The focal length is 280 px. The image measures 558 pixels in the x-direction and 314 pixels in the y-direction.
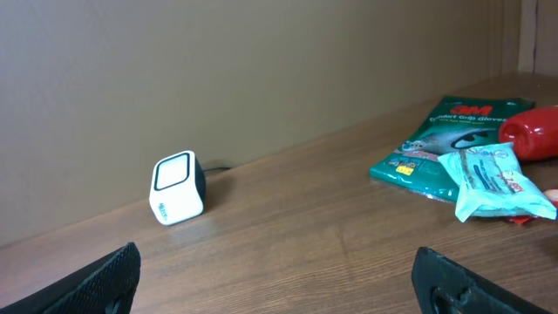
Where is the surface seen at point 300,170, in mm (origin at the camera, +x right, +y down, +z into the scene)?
(45, 27, 533)

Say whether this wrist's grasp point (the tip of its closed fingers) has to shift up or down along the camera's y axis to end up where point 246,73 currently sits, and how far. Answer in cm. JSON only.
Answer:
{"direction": "up", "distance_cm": 19.9}

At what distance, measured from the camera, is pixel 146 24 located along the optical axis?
513 millimetres

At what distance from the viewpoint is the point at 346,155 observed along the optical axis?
52.4 centimetres

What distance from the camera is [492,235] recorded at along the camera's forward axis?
0.930ft

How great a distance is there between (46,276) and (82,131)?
28.2cm

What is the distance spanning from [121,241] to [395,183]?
492mm

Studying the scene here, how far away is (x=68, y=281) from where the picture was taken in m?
0.067

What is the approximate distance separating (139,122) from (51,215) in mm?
333

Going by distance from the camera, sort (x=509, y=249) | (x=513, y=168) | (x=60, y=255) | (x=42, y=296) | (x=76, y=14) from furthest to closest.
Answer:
(x=60, y=255)
(x=76, y=14)
(x=513, y=168)
(x=509, y=249)
(x=42, y=296)

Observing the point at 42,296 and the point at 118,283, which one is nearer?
the point at 42,296

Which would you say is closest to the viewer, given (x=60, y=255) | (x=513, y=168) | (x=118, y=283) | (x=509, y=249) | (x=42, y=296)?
(x=42, y=296)

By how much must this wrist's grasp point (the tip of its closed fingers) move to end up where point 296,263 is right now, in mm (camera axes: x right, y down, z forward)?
(25, 94, 244)

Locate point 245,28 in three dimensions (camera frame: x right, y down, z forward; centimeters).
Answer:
(-5.8, -24.0, 52.9)

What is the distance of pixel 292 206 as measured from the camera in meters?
0.444

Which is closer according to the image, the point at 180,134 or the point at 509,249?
the point at 509,249

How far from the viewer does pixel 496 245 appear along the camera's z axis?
0.895ft

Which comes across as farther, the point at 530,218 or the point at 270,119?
the point at 270,119

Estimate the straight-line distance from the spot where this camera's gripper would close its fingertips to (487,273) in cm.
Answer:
25.8

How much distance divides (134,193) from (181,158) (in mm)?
194

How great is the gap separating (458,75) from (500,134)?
29.0 centimetres

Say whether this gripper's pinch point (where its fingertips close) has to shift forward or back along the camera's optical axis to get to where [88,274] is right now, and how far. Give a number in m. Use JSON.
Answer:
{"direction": "back", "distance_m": 0.024}

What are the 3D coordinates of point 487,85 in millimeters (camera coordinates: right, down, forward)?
(444, -149, 588)

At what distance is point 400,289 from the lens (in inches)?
10.54

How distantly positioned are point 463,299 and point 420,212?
0.997ft

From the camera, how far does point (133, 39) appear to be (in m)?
0.522

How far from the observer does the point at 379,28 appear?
0.548m
